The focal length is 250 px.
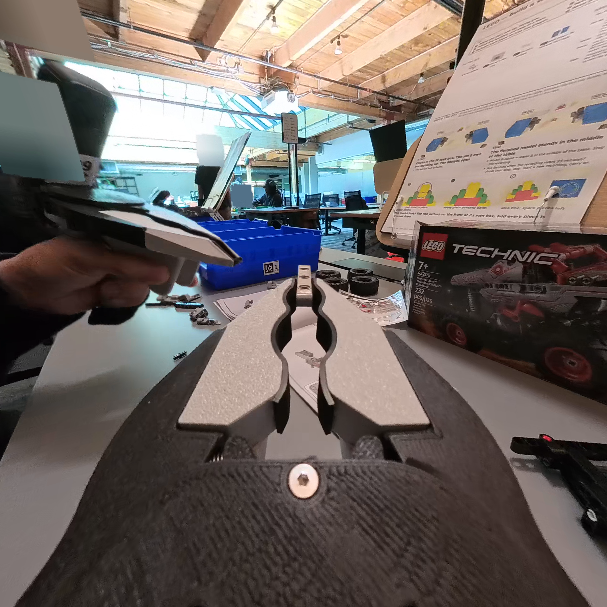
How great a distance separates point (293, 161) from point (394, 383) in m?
4.523

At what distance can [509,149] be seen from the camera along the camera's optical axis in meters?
0.380

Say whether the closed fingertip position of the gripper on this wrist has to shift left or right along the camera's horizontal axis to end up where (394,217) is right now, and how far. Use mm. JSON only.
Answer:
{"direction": "right", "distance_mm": 182}

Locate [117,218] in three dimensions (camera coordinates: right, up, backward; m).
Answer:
(-0.135, 0.062, -0.185)

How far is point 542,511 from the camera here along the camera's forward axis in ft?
0.487

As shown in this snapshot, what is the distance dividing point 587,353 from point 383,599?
0.977ft

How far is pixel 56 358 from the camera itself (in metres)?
0.316

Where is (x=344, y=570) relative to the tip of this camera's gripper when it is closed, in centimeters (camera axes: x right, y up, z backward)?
(0.6, -5.6, 11.3)

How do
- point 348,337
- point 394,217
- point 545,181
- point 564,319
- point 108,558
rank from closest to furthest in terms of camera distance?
1. point 108,558
2. point 348,337
3. point 564,319
4. point 545,181
5. point 394,217

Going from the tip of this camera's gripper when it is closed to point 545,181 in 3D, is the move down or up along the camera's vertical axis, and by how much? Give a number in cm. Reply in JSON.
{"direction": "up", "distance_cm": 14.7}

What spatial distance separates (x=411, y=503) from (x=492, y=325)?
0.294 meters

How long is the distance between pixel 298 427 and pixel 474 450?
17.1 cm

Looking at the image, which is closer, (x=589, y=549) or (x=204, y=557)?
(x=204, y=557)

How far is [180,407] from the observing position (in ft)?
0.219

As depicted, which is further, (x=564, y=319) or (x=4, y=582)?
(x=564, y=319)

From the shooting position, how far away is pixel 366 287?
0.483m

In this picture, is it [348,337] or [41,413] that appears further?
[41,413]

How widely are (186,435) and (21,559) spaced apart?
0.177 meters

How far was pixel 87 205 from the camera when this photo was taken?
0.193 metres

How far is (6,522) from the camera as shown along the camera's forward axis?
0.498ft

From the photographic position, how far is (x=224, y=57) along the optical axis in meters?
4.483

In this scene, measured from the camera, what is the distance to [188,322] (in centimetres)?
40.5

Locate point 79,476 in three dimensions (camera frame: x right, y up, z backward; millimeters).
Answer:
(-156, -120, -177)

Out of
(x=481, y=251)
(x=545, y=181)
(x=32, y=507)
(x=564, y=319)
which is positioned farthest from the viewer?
(x=545, y=181)

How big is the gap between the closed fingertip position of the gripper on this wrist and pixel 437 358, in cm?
22.2

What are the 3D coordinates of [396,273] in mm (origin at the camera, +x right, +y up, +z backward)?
(229, 73, -625)

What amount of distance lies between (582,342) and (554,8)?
544 millimetres
